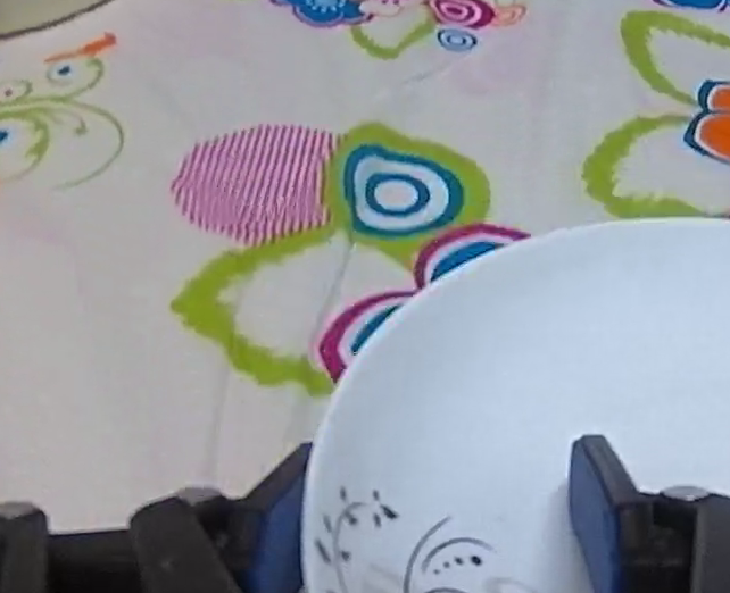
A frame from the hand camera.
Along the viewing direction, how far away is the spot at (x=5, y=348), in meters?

I'd estimate 0.220m.

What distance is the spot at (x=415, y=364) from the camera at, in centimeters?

About 16.7cm from the camera.

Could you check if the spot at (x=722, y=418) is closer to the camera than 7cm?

No.

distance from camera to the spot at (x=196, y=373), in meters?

That's 0.214m.

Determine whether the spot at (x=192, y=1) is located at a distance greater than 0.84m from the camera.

No.

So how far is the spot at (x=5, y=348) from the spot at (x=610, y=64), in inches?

Close to 9.2in.

